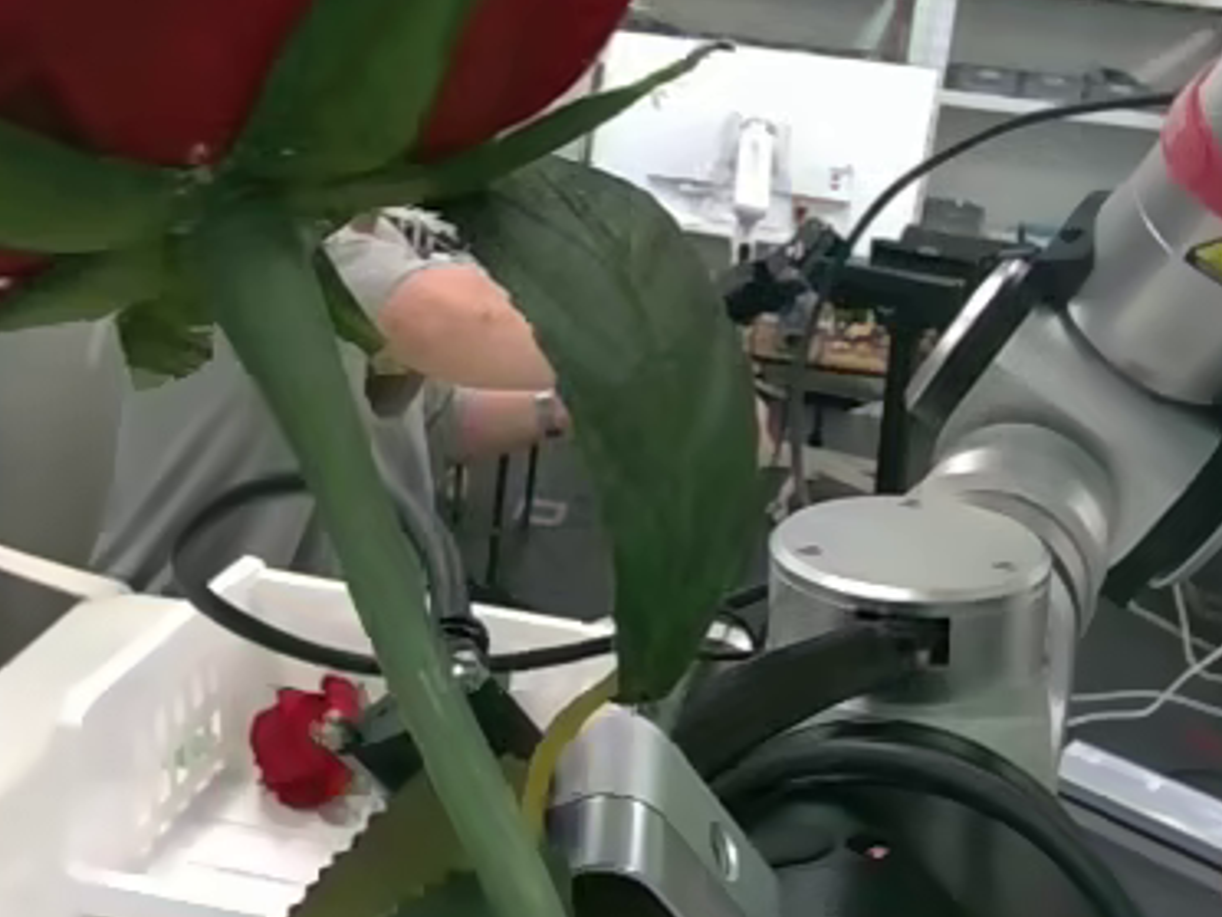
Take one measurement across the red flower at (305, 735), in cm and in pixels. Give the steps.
Actual span ≈ 6.9 cm
Opposite edges: (305, 691), (305, 806)
Apparent span = 806 - 691 = 115 px
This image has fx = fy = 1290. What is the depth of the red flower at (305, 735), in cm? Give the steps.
Depth = focal length × actual span / apparent span = 1290 × 6.9 / 115 = 77.4 cm
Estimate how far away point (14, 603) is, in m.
1.387
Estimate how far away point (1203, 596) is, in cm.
355.6
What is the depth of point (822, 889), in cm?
20.8
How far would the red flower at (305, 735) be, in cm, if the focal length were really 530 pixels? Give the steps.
Depth = focal length × actual span / apparent span = 530 × 6.9 / 115 = 31.8 cm
